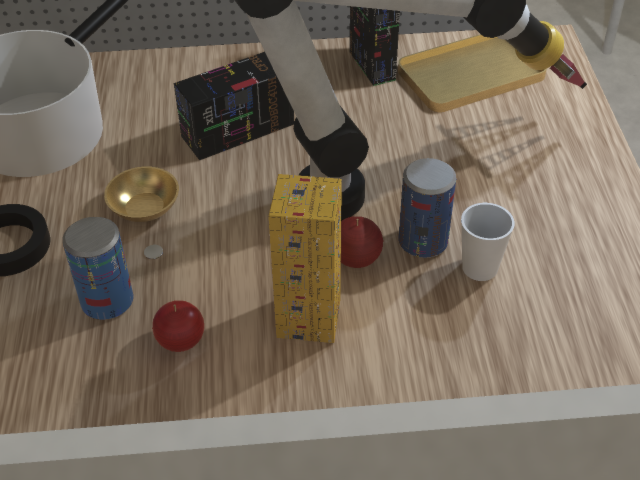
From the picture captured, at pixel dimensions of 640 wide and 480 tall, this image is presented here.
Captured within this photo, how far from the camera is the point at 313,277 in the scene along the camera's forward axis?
109.2cm

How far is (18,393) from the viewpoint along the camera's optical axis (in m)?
1.13

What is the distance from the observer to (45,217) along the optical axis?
1329mm

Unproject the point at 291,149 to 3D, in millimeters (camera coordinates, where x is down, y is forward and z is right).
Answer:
(-133, 1423, -42)

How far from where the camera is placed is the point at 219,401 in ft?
3.67

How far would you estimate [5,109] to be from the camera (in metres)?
1.49

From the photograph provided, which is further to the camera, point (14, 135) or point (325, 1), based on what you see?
point (14, 135)

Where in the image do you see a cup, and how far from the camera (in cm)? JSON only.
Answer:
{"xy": [481, 250], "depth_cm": 119.2}

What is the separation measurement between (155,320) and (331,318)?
207 mm

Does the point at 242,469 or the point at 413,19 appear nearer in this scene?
the point at 242,469

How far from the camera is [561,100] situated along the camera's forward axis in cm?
149.7

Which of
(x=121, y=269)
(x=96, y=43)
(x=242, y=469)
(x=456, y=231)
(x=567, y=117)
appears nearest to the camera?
(x=242, y=469)

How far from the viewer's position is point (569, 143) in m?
1.43

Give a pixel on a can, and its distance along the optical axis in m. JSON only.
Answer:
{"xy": [426, 207], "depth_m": 1.200}

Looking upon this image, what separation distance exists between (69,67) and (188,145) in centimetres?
22.6

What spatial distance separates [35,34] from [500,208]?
737 millimetres

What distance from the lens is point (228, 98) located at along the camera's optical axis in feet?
4.46

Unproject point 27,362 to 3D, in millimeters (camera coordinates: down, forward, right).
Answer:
(146, 1159, -349)

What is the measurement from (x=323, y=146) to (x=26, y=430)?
0.49 meters
